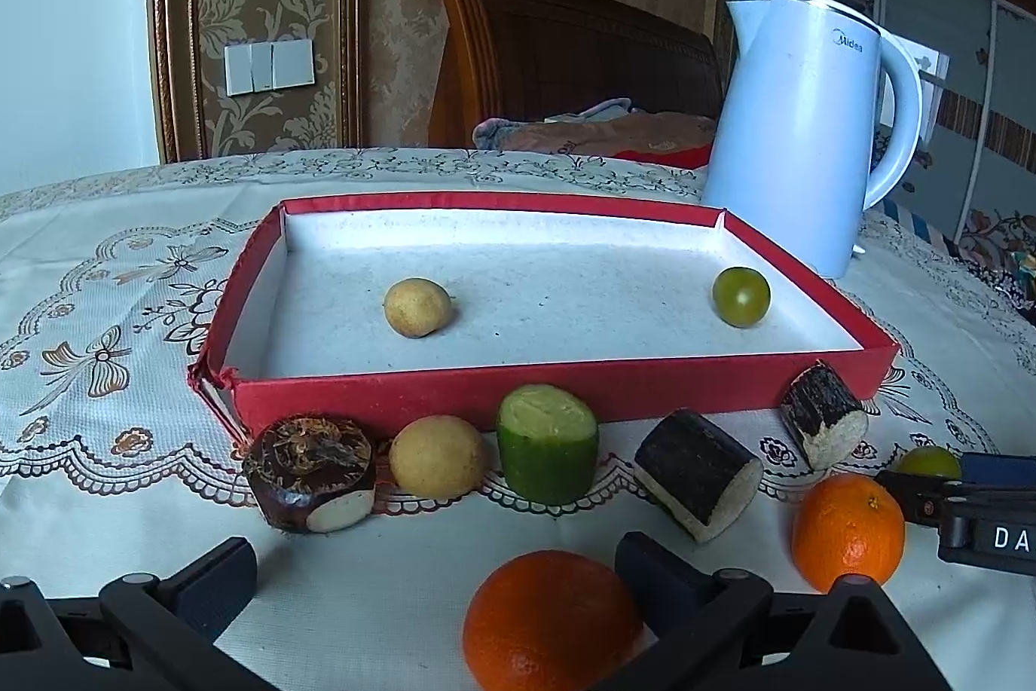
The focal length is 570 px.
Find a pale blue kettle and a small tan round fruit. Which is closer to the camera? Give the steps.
Pale blue kettle: pixel (791, 152), depth ~ 34.6 cm
Small tan round fruit: pixel (414, 305), depth ~ 24.9 cm
Depths: 24.9 < 34.6
Closer: small tan round fruit
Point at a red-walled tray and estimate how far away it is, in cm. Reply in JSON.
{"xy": [599, 288], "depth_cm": 31.3}
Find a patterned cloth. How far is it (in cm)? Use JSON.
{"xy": [21, 420], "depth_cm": 20.7}
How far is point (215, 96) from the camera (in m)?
0.791
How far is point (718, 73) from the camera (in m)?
2.163
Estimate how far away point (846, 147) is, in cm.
32.8
